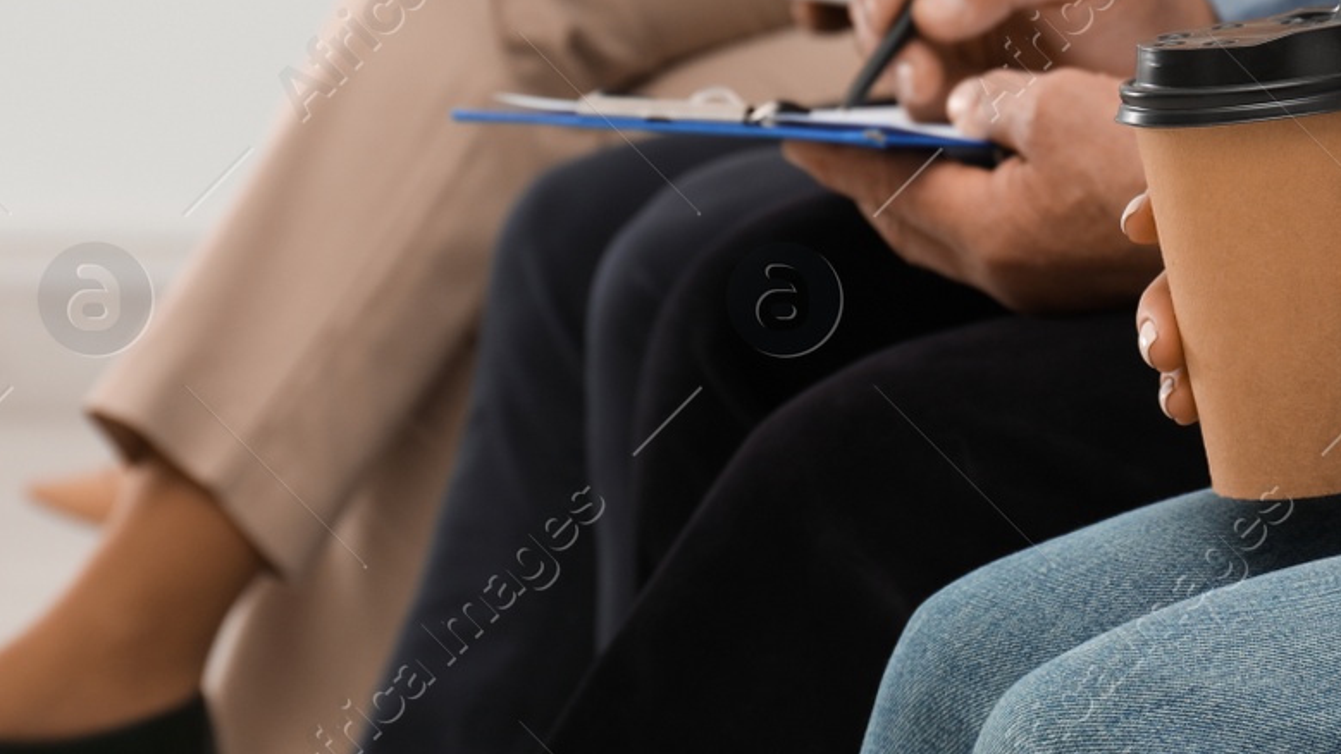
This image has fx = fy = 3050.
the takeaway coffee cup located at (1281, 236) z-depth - 93.2 centimeters.
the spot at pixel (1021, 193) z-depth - 119.8 centimeters.
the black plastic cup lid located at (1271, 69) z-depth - 91.4 centimeters.
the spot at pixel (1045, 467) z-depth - 114.0 centimeters.
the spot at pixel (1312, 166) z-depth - 92.8 centimeters.
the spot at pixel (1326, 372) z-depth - 94.2 centimeters.
